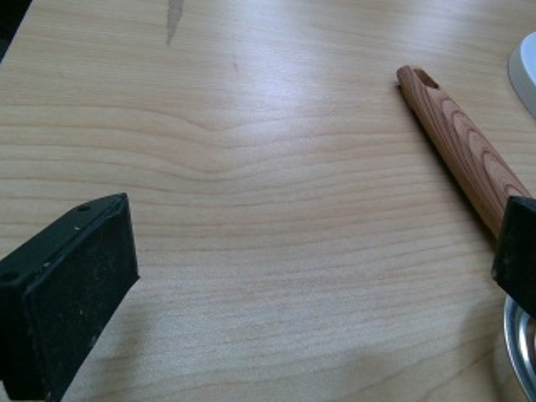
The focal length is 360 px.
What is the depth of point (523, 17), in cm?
33.1
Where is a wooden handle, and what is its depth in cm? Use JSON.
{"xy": [489, 183], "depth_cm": 15.0}
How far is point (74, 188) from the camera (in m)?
0.128
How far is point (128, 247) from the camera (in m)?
0.084
